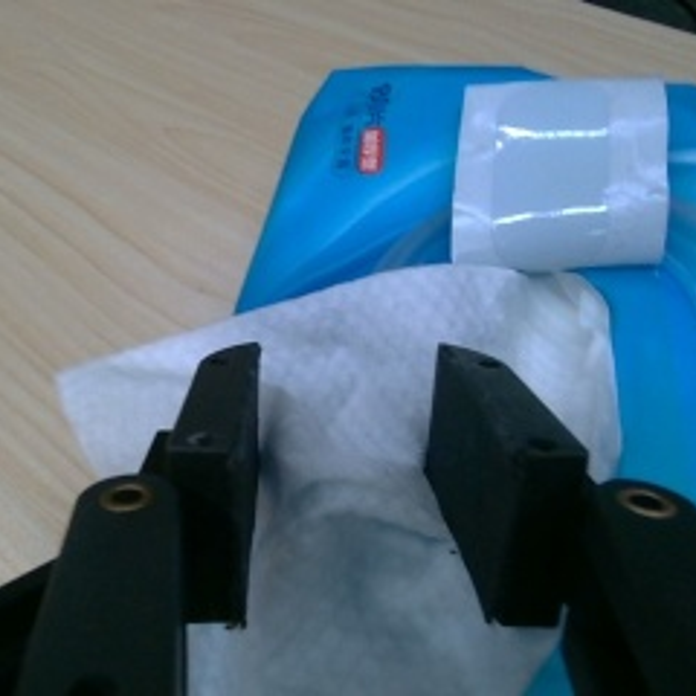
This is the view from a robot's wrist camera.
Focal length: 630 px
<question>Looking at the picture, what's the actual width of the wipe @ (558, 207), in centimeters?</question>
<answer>4</answer>
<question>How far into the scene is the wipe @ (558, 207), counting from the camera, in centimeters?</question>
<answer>12</answer>
